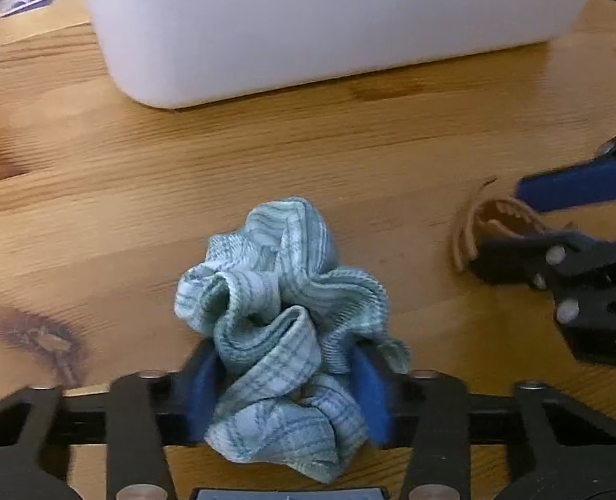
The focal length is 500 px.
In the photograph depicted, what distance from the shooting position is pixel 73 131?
21.0 cm

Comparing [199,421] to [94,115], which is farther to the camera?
[94,115]

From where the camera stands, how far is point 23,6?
0.805 ft

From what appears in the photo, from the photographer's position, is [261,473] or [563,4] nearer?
[261,473]

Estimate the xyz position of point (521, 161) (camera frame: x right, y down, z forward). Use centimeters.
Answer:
(10.8, -4.4, 23.1)

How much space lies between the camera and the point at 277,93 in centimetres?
23.1

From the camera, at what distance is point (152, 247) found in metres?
0.190

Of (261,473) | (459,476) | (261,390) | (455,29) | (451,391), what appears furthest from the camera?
(455,29)

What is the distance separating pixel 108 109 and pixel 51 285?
0.297 feet

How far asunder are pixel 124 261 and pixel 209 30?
95mm

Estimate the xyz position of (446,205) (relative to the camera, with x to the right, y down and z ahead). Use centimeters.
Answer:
(6.1, -1.9, 21.4)

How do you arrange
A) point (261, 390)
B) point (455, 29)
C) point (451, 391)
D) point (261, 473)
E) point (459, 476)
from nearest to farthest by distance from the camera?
point (459, 476)
point (451, 391)
point (261, 390)
point (261, 473)
point (455, 29)

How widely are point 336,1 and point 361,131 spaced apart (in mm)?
67

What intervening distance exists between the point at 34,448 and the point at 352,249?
0.149m

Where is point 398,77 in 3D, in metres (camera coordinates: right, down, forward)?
(0.047, -0.089, 0.244)

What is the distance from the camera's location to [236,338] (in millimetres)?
133

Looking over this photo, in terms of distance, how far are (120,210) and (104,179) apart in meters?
0.019

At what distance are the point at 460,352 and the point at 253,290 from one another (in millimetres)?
95

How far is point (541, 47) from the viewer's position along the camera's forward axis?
27.6 centimetres

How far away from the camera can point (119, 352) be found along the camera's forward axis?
0.562 feet

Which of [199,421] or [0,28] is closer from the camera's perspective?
[199,421]

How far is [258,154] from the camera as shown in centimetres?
21.4

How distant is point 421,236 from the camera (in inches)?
8.08
